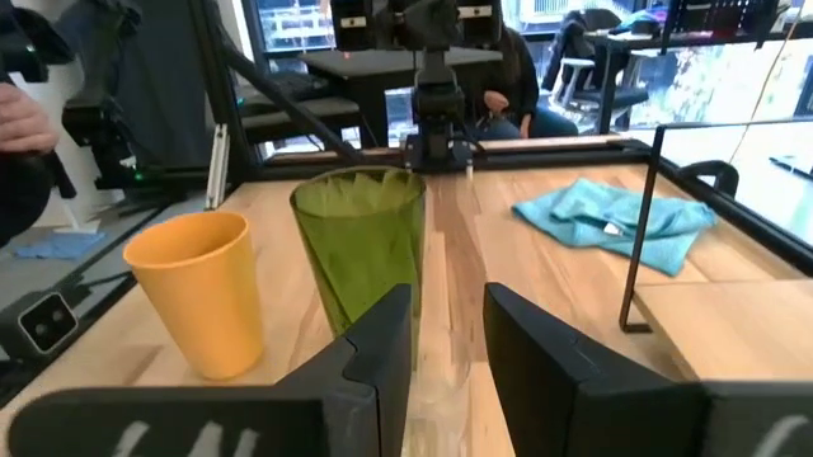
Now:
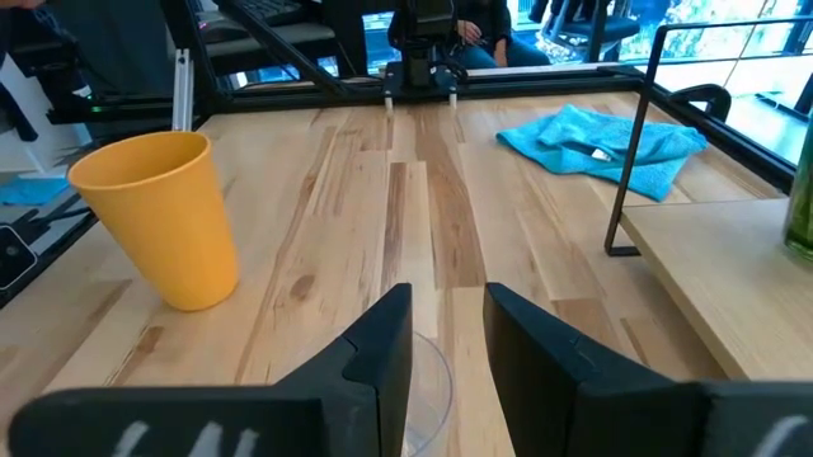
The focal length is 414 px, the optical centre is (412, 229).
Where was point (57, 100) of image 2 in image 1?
[106, 169]
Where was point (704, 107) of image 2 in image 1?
[712, 182]
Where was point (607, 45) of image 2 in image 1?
[618, 111]
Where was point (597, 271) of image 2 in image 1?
[613, 348]
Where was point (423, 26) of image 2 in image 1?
[439, 104]
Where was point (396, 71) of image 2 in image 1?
[416, 144]
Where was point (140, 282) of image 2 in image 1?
[172, 349]
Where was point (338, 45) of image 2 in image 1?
[362, 117]
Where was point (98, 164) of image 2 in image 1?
[150, 243]
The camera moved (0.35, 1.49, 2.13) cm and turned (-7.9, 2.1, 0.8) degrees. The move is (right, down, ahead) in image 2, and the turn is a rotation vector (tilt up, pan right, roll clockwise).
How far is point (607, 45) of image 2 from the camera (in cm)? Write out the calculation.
In image 1: (618, 111)
Lens distortion: small
With the camera's turn undone = (618, 111) rotated by (7.9, -2.1, -0.8) degrees = (607, 46)
Disparity in y = 46 - 45 = 1 px, too small to triangulate
Depth ~ 327.1 cm
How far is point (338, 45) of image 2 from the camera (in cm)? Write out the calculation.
In image 1: (362, 117)
Lens distortion: small
With the camera's turn undone = (362, 117) rotated by (7.9, -2.1, -0.8) degrees = (342, 53)
Disparity in y = 53 - 45 = 8 px, too small to triangulate
Depth ~ 101.2 cm
